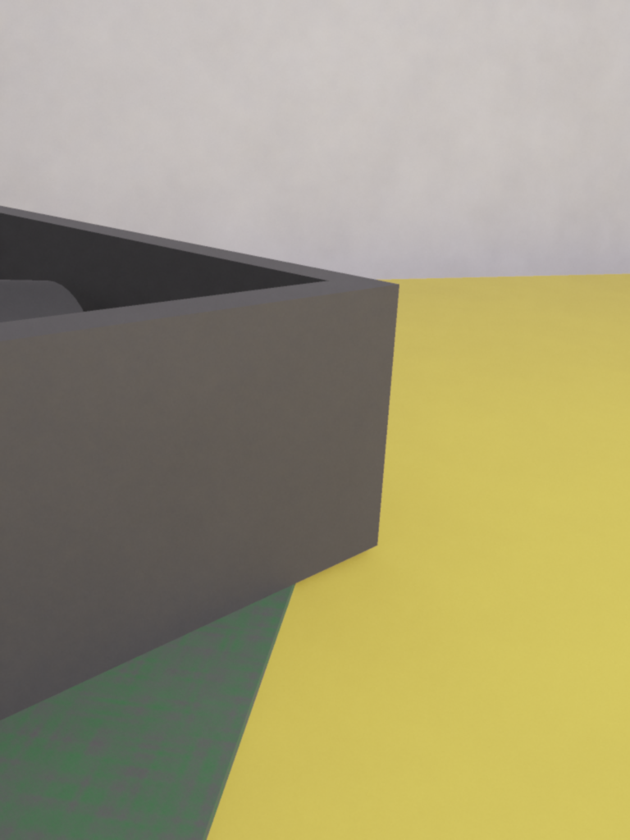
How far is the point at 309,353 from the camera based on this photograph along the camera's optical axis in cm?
21.5

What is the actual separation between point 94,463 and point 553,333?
43.4 cm

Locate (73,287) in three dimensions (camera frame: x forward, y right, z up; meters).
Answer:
(0.315, -0.084, 0.046)

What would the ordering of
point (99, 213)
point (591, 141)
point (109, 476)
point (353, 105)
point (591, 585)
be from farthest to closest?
point (591, 141) > point (353, 105) > point (99, 213) > point (591, 585) > point (109, 476)

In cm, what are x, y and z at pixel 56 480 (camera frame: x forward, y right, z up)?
(17.1, -4.9, -1.1)

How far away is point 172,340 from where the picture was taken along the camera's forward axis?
18.3 centimetres

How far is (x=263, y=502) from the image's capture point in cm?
21.6

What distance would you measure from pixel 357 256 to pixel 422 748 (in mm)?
647

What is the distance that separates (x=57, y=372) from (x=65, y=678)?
2.55 inches

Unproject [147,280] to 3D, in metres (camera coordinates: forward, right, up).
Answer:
(0.285, -0.053, 0.044)

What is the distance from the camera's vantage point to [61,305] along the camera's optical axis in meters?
0.28

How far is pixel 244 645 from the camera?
205 mm

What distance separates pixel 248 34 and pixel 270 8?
27mm

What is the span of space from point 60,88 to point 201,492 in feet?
1.77

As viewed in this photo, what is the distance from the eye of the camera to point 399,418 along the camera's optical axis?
380mm

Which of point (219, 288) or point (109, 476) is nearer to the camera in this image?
point (109, 476)

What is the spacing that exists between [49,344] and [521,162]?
0.75m

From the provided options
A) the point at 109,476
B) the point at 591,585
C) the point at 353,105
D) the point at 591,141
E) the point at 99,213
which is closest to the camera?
the point at 109,476

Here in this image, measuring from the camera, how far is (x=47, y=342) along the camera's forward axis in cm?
16.2

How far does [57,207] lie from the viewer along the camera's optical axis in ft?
2.21

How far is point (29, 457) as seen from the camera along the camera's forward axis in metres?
0.17

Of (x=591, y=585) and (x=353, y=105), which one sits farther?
(x=353, y=105)
